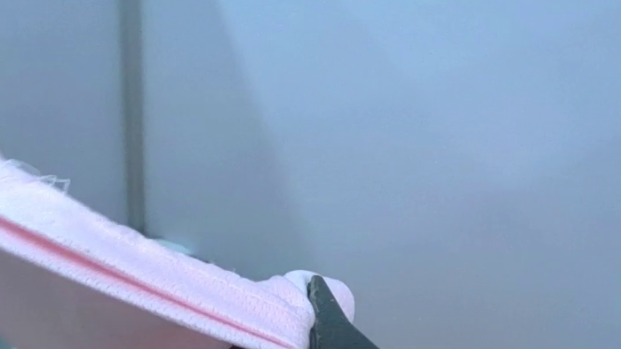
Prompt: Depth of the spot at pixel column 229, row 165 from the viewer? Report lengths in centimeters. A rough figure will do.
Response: 102 cm

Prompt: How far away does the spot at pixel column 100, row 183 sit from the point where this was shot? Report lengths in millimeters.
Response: 1086 mm

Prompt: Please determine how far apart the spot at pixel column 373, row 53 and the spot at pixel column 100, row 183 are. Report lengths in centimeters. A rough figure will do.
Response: 60 cm

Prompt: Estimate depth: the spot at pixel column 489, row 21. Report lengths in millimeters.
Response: 680 mm

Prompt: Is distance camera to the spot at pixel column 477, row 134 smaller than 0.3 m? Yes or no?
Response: no

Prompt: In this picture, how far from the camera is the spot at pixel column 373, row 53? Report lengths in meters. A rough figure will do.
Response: 0.78 m

